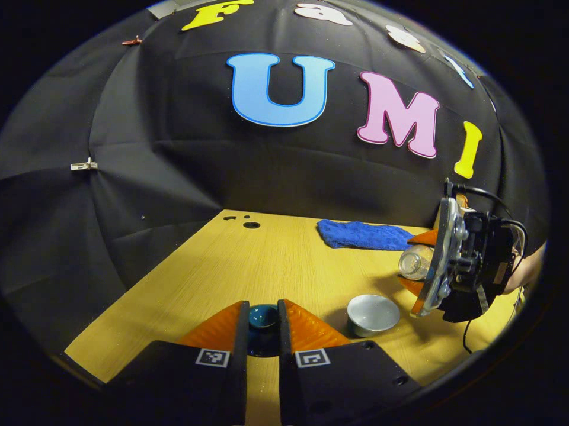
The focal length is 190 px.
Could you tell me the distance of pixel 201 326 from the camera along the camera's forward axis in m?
0.086

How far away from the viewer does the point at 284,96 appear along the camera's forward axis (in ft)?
1.519

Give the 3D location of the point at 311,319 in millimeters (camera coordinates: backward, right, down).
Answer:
(-105, 20, 79)

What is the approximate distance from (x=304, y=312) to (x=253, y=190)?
1.857 ft

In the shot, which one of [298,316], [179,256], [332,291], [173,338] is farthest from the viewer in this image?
[179,256]

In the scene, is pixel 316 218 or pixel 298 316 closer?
pixel 298 316

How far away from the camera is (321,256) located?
43.9cm

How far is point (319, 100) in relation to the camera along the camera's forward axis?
0.473 m

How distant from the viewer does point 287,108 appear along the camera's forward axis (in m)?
0.483

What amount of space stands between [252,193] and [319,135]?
1.043ft

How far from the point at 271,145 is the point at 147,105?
47.6 centimetres

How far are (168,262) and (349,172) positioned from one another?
0.601 m

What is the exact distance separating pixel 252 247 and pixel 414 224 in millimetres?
696

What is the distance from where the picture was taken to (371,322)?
19.3cm

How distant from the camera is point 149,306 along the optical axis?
7.74 inches

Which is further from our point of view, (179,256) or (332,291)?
(179,256)

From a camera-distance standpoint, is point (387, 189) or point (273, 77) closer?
point (273, 77)

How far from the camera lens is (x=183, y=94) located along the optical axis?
0.430 m

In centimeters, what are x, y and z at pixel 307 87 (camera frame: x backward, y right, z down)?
(-44.9, 8.8, -43.2)

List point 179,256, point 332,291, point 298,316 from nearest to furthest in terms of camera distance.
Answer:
point 298,316 → point 332,291 → point 179,256

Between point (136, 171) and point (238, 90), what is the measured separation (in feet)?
1.464

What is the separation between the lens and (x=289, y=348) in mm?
73

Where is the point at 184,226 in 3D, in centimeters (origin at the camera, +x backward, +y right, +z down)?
(-65.2, -38.7, 5.9)
